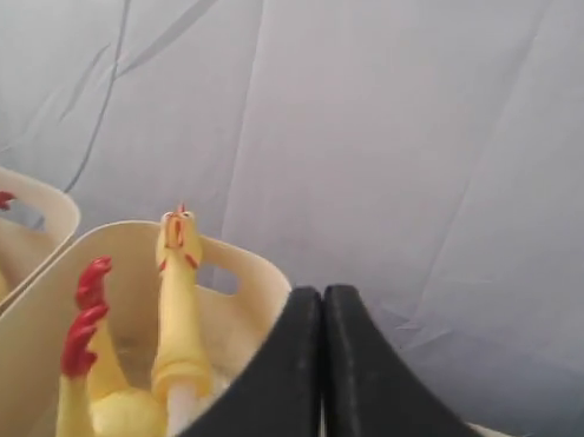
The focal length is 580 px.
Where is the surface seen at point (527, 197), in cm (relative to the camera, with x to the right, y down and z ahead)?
(24.1, -2.2, 58.4)

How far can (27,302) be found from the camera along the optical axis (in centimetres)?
41.8

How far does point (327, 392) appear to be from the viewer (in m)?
0.10

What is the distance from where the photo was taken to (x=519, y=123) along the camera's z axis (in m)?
0.55

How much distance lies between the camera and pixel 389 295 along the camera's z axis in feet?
2.28

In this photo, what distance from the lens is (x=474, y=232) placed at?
2.041ft

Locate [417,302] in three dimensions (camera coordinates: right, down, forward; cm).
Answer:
(14.8, 9.9, 69.1)

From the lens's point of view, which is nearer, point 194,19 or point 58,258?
point 58,258

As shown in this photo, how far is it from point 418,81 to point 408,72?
0.01 metres

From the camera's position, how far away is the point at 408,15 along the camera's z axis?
52.0 centimetres

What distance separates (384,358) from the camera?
88 mm

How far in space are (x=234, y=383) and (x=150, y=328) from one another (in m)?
0.51

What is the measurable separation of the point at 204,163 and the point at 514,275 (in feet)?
1.20

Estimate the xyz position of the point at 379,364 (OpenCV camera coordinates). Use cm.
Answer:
(1.3, 2.1, 8.6)

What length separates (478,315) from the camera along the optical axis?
0.68 m

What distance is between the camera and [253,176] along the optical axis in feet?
2.15

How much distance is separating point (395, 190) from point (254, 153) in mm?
160

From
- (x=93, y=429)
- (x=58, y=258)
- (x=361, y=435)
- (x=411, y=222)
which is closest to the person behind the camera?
(x=361, y=435)

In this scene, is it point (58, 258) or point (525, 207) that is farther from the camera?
point (525, 207)

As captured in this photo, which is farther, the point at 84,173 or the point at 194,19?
the point at 84,173

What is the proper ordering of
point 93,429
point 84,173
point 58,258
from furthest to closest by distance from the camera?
point 84,173, point 58,258, point 93,429

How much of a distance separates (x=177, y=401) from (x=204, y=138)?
329 millimetres

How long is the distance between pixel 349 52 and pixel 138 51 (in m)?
0.22
